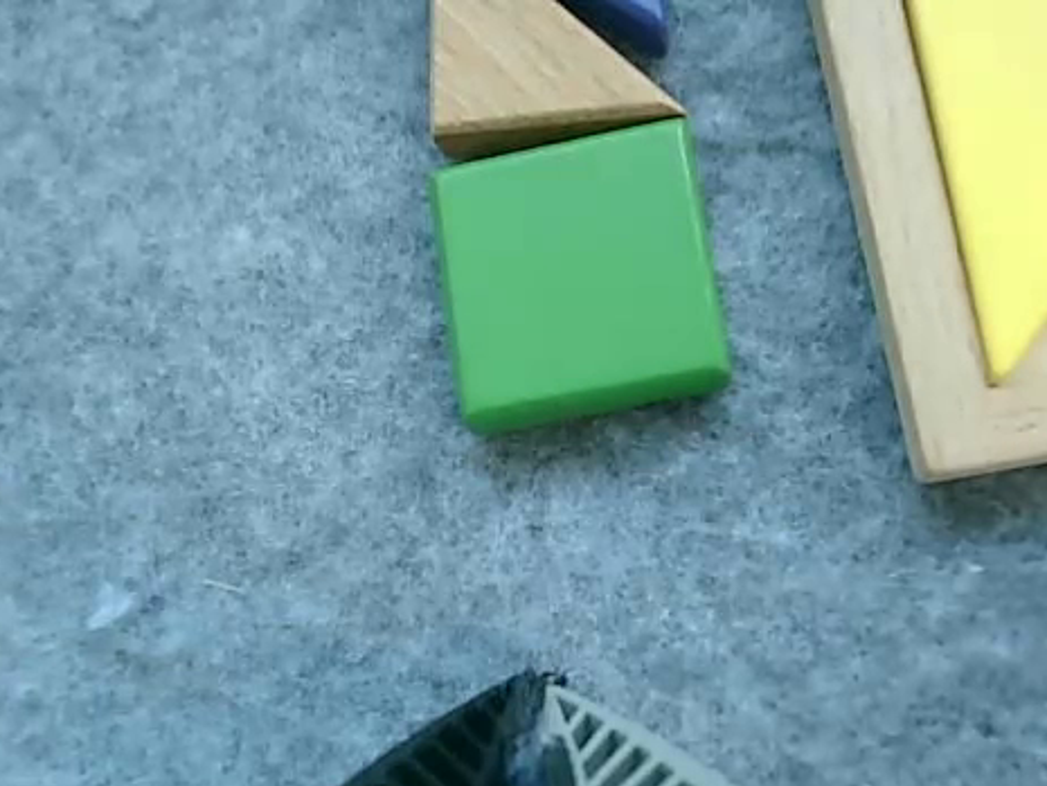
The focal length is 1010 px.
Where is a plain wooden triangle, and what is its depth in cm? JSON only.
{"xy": [541, 79], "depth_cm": 13.2}
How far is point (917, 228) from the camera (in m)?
0.123
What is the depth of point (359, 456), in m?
0.140
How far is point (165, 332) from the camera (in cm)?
14.5
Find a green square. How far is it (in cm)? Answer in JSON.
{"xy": [577, 273], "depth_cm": 12.9}
